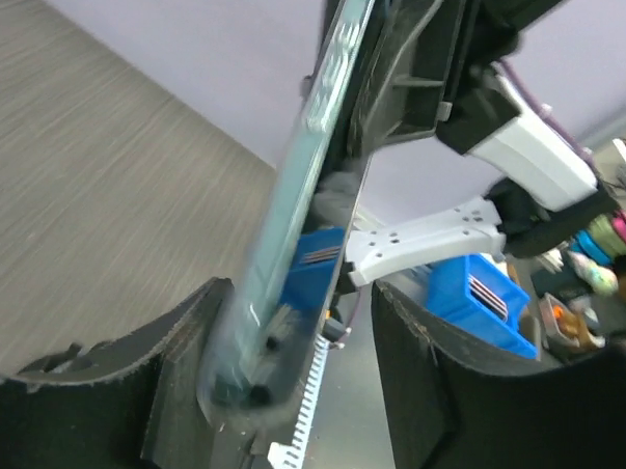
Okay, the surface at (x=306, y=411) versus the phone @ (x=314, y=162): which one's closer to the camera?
Looking at the surface at (x=306, y=411) and the phone @ (x=314, y=162), the camera sits closer to the phone @ (x=314, y=162).

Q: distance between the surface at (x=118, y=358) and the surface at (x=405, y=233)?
The Euclidean distance from the surface at (x=118, y=358) to the surface at (x=405, y=233) measures 47.5 cm.

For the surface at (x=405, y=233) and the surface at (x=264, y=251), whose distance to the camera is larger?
In terms of distance to the camera, between the surface at (x=405, y=233) and the surface at (x=264, y=251) the larger belongs to the surface at (x=405, y=233).

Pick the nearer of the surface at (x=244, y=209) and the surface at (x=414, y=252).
The nearer to the camera, of the surface at (x=244, y=209) and the surface at (x=414, y=252), is the surface at (x=414, y=252).

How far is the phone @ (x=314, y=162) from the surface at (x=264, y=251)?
Measured in 3D, the distance from the phone @ (x=314, y=162) to the surface at (x=264, y=251) is 2.8 cm.

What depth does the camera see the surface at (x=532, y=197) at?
The camera is separated from the surface at (x=532, y=197) by 47.2 cm.

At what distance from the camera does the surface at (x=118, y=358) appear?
The camera sees the surface at (x=118, y=358) at a depth of 7.5 cm.

